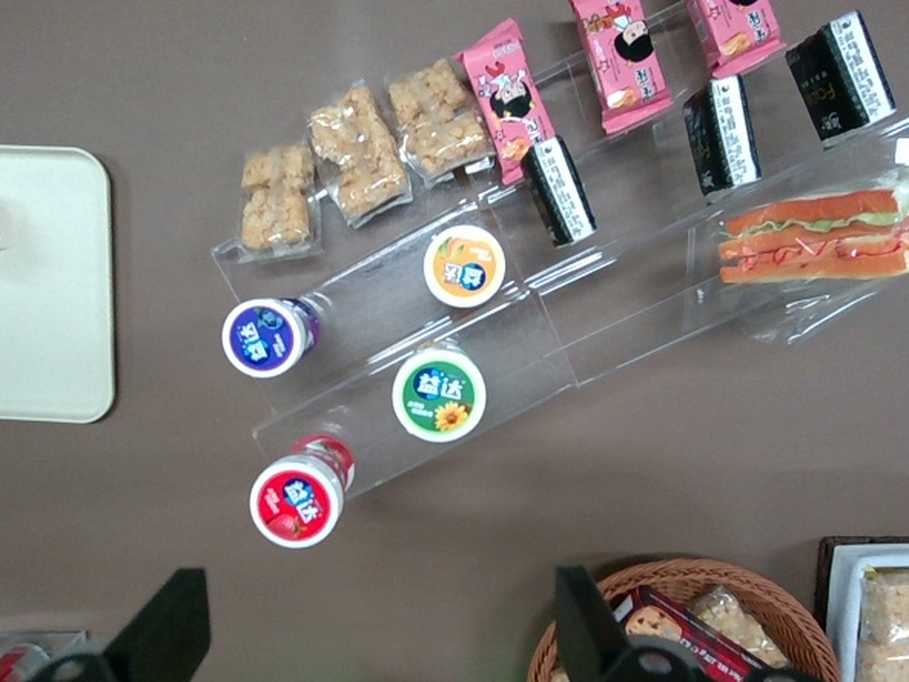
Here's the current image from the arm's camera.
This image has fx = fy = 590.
How much approach distance remains between the fingertips and the green gum at (441,393)? I need it in meters. 0.195 m along the approach axis.
Is the green gum at (441,393) left or right of the gripper, and by how much? I need it in meters. Should be 0.019 m to the right.
